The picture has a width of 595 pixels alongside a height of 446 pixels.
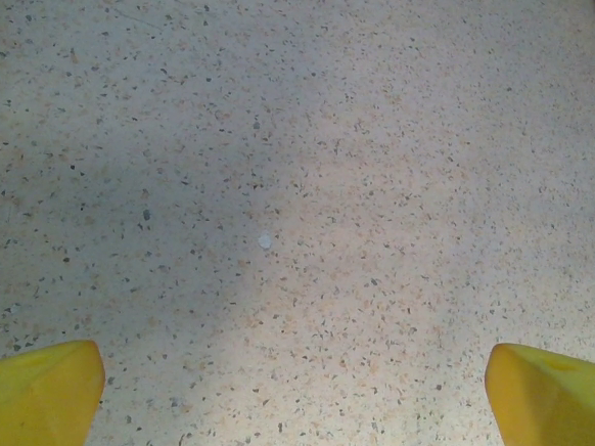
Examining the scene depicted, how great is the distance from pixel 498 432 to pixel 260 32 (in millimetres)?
296

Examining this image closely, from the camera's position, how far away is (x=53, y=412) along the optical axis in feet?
0.249

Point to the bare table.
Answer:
(268, 127)

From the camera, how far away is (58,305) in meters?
0.171

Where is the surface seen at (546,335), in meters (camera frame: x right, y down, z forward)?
(0.181, 0.081, 0.292)

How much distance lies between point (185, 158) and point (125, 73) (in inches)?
2.25

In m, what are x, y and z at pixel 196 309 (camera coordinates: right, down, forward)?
(-0.050, 0.042, 0.195)

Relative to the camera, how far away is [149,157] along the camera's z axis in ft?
0.675

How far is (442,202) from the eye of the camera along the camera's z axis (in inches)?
11.22

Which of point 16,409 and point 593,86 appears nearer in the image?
point 16,409

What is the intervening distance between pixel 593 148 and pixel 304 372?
0.371 metres

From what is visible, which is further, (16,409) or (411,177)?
(411,177)

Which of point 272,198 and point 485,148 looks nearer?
point 272,198

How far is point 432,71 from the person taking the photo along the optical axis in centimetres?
32.2

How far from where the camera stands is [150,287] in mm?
189

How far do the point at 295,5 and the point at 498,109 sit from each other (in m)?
0.195

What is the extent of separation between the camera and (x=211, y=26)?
0.801ft

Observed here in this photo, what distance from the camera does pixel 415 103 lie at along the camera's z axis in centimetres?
30.3
